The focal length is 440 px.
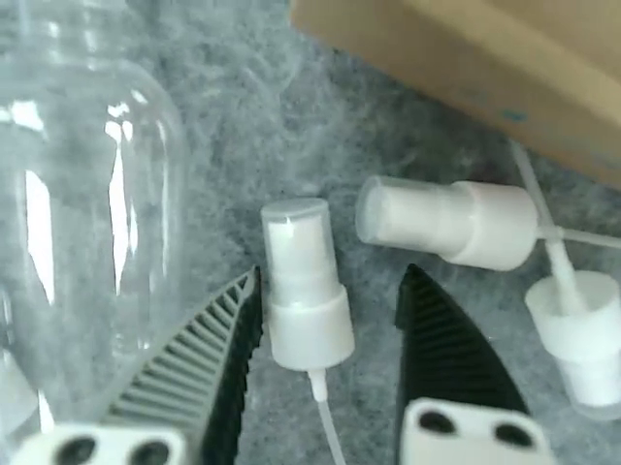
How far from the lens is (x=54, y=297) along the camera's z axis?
0.12m

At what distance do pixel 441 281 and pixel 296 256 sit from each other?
0.156ft

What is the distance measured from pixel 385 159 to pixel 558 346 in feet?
0.20

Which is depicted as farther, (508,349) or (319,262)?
(508,349)

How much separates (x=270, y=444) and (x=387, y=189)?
0.10 meters

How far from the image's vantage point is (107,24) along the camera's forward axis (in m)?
0.10

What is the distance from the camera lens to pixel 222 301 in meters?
0.11

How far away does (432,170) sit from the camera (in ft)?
0.36

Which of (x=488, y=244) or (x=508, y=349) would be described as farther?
(x=508, y=349)

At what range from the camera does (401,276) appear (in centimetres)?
12.1

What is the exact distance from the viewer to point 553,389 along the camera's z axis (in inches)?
5.36

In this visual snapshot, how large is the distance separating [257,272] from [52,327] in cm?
6.0

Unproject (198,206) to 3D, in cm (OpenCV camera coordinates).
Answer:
(-2.9, -0.8, 11.3)

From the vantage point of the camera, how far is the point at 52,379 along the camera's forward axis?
128 mm

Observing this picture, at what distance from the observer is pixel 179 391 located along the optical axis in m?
0.09

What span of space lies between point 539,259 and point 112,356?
4.84 inches

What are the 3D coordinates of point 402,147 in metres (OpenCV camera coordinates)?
(0.023, -0.022, 0.108)

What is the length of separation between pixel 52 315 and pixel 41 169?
4.1 centimetres

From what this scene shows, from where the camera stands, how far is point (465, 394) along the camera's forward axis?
0.08 m

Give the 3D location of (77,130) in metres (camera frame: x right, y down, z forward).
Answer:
(-0.056, -0.026, 0.105)

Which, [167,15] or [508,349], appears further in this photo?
[508,349]
